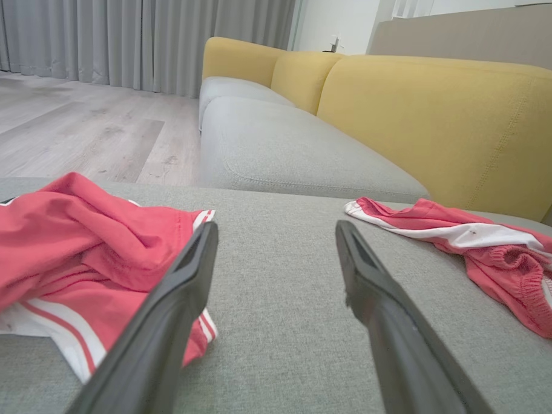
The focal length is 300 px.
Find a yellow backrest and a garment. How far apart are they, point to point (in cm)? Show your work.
Yellow backrest: pixel (482, 124), depth ≈ 69.0 cm
Garment: pixel (527, 269), depth ≈ 27.5 cm
Offset in the image plane ≈ 36.0 cm
Depth offset = 69.0 − 27.5 = 41.5 cm
Total distance = √(offset in the image plane² + depth offset²) = √(36.0² + 41.5²) = 54.9 cm
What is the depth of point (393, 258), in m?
0.322
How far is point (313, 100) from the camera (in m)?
1.691
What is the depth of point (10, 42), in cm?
279.3
